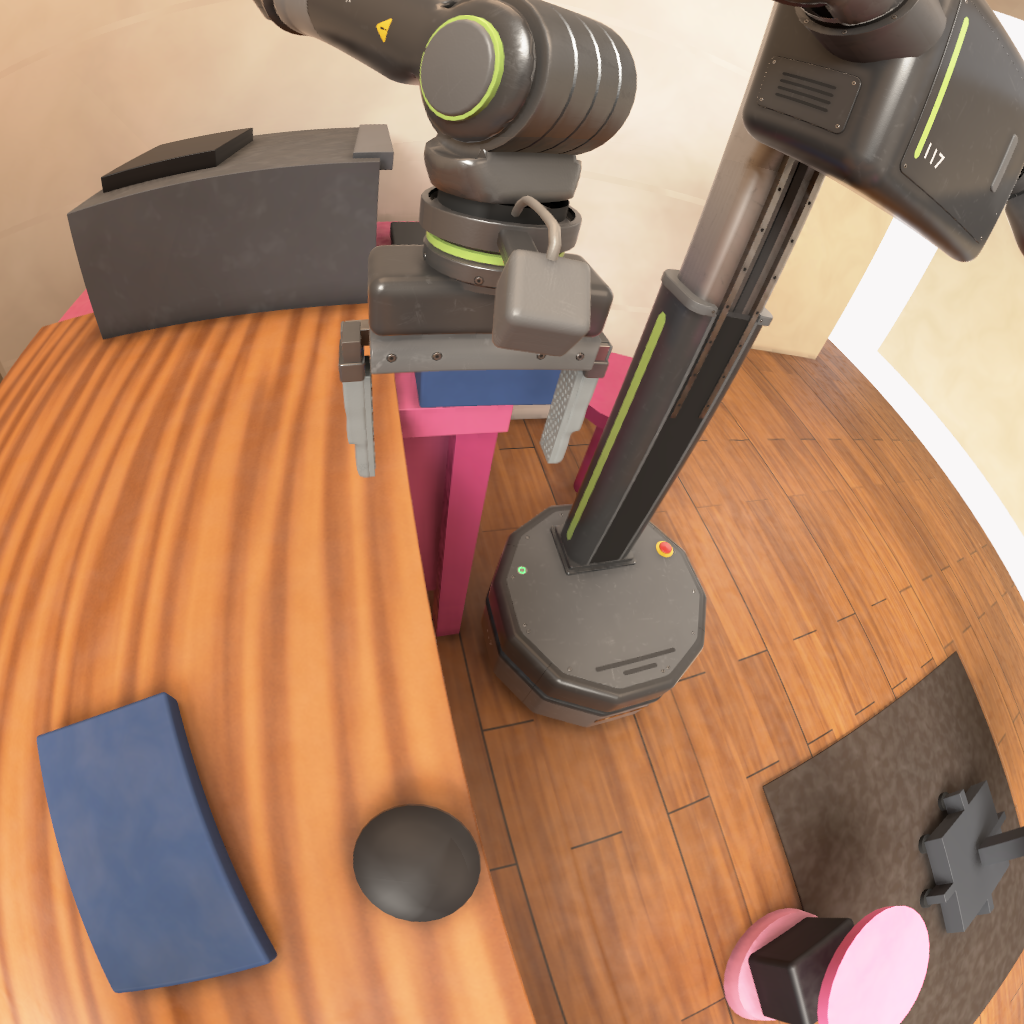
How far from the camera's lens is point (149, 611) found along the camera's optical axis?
1.125ft

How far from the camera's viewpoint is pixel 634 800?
0.98 meters

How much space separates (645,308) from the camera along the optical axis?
1.46 meters

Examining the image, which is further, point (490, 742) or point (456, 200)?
point (490, 742)

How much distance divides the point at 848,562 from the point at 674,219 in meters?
1.46

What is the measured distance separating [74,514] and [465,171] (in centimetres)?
54.6

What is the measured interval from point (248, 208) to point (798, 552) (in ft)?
6.26

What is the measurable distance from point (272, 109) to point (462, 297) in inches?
43.70

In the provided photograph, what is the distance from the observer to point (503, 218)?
6.20 inches

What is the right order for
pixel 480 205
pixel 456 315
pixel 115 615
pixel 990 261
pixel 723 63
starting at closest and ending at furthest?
pixel 480 205, pixel 456 315, pixel 115 615, pixel 723 63, pixel 990 261

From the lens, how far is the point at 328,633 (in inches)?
14.68

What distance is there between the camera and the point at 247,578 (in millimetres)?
387

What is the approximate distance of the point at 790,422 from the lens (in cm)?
214.9

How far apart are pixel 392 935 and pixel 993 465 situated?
4.59 metres

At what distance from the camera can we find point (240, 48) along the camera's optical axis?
56.0 centimetres

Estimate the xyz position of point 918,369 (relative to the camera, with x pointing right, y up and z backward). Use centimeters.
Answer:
(362.5, 127.1, -303.9)

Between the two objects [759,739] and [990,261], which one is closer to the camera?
[759,739]

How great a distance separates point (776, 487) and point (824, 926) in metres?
1.62

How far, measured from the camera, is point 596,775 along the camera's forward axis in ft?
3.33

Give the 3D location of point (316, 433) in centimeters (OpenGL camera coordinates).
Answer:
(-22.3, 9.0, -51.0)

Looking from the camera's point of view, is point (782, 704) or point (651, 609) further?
point (782, 704)

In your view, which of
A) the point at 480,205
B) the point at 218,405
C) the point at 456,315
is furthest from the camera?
the point at 218,405

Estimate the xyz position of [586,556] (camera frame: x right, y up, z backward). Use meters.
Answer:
(0.161, -0.096, -1.024)
